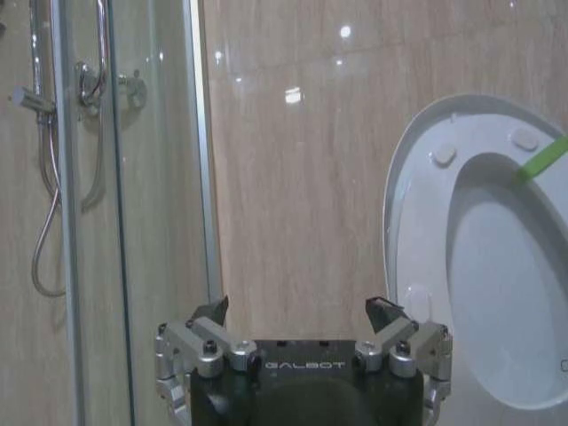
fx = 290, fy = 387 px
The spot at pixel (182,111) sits 79 cm from the camera.
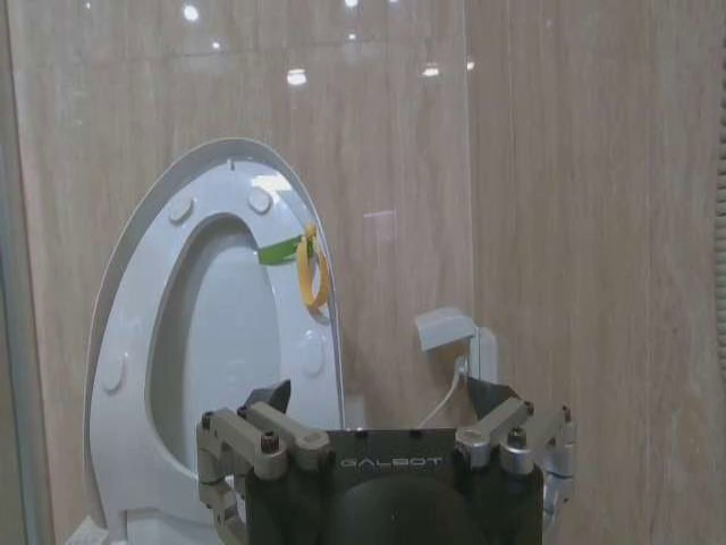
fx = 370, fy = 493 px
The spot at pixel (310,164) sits 87 cm from the camera.
